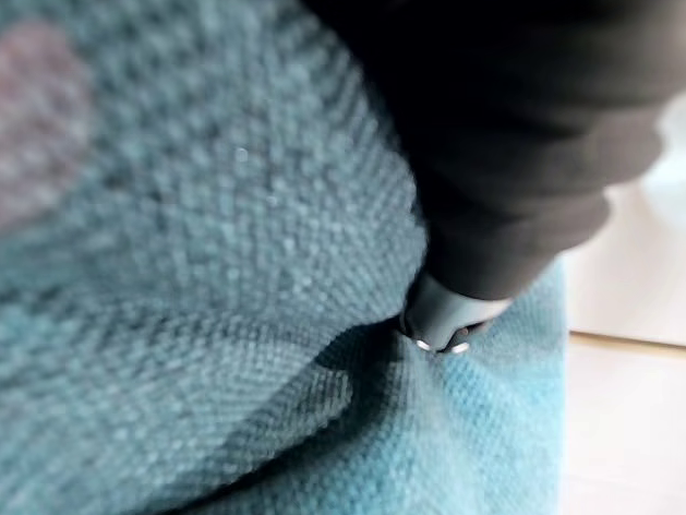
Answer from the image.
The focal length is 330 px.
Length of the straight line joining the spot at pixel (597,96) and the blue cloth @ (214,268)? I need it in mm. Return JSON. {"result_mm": 64}
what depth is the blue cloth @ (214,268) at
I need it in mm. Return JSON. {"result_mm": 54}
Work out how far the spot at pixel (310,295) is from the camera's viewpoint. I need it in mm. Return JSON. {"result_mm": 65}
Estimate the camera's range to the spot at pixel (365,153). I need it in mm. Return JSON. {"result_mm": 61}
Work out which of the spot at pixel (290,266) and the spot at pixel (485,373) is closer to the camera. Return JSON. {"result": "spot at pixel (290,266)"}
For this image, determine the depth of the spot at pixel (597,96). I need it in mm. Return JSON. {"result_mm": 48}
